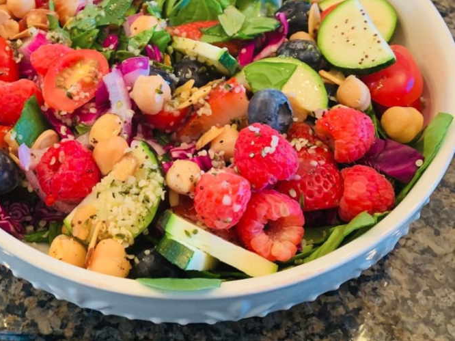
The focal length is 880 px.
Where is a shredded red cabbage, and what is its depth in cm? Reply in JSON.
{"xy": [393, 159], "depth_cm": 29.5}
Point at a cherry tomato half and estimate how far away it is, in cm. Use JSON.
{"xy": [74, 79], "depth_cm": 31.3}
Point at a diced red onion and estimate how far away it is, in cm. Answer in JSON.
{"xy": [119, 100], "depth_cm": 30.8}
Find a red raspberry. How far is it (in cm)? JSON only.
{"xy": [272, 225], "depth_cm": 28.3}
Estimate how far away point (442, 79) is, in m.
0.309
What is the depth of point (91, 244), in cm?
27.7
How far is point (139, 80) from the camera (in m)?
0.303
